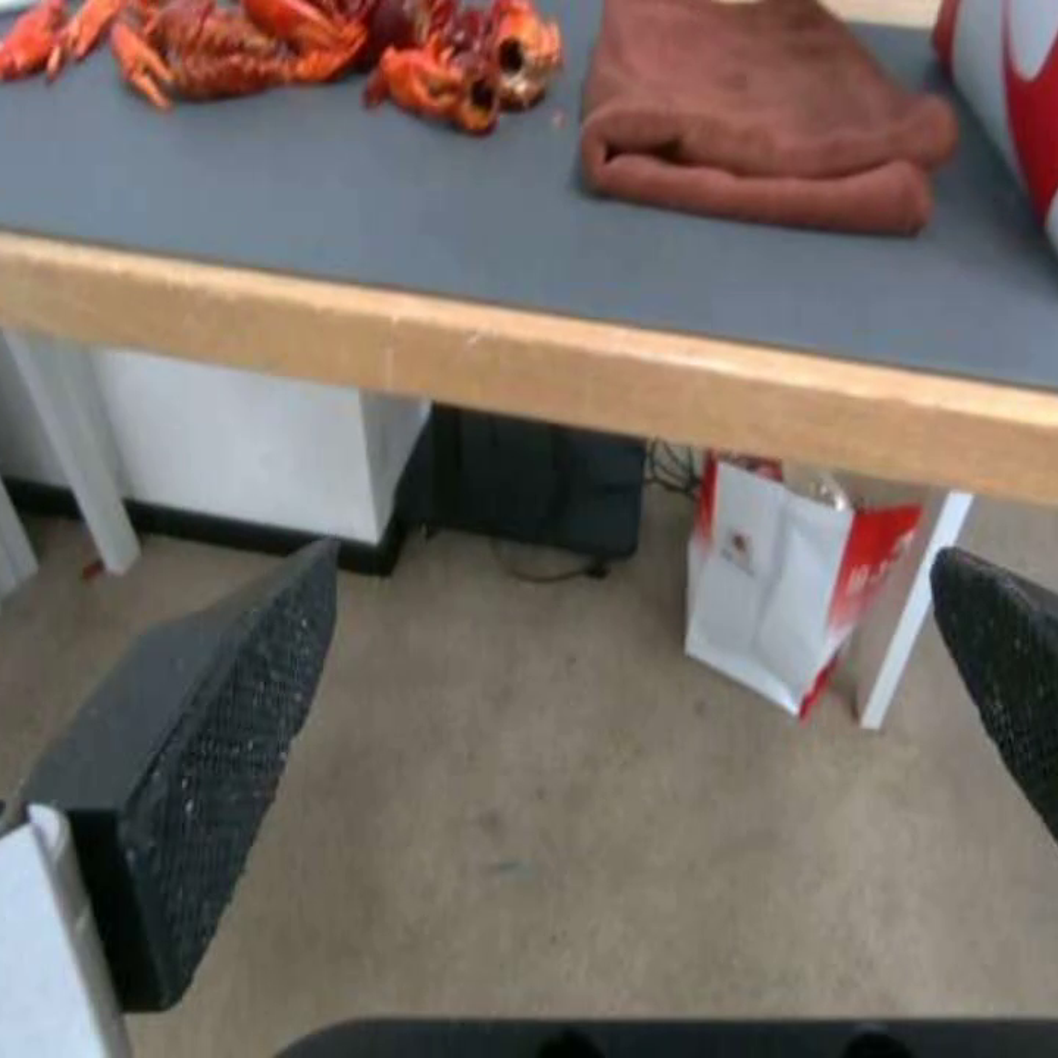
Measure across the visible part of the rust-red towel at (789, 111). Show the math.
Physical size ≈ 16.0 cm
Edge pixels: (585, 92), (955, 127)
Size in the image = √((955 - 585)² + (127 - 92)²) = 372 px
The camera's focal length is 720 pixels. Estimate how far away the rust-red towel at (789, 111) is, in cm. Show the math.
Distance = focal length × physical size / size in the image = 720 × 16.0 / 372 = 31.0 cm
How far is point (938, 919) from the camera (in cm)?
93.8
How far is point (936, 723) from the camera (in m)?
1.098
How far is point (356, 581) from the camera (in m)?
1.257
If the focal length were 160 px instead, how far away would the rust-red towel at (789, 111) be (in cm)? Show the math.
Distance = focal length × physical size / size in the image = 160 × 16.0 / 372 = 6.9 cm
